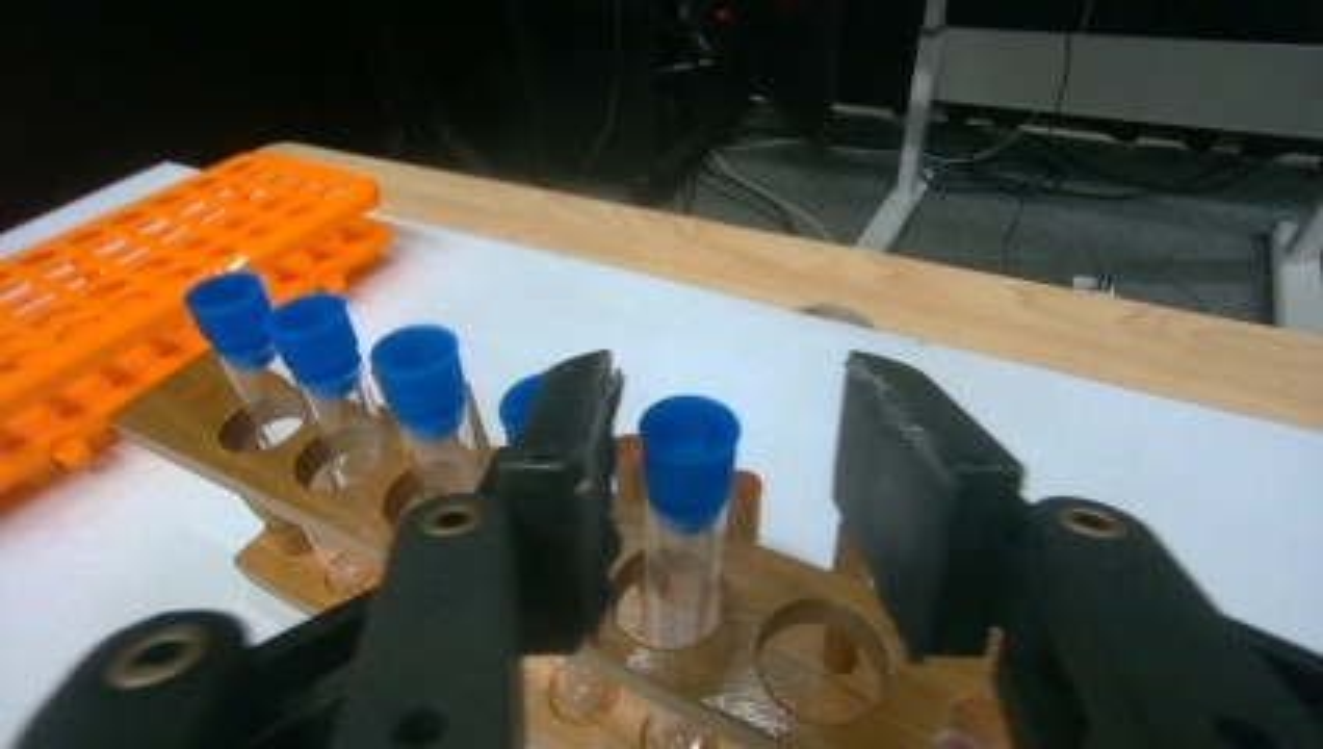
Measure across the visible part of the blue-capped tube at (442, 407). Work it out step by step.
Physical span ≈ 1.4 cm
Endpoints: (397, 418), (467, 402)
Apparent span = √((467 − 397)² + (418 − 402)²) = 72 px
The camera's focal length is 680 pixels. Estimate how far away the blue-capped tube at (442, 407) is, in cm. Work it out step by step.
Distance from the camera = focal length × physical span / apparent span = 680 × 1.4 / 72 = 13.2 cm
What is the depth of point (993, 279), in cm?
36.9
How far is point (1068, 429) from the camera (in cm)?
26.3
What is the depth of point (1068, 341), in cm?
32.6
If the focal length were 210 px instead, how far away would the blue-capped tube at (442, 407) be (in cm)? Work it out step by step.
Distance from the camera = focal length × physical span / apparent span = 210 × 1.4 / 72 = 4.1 cm
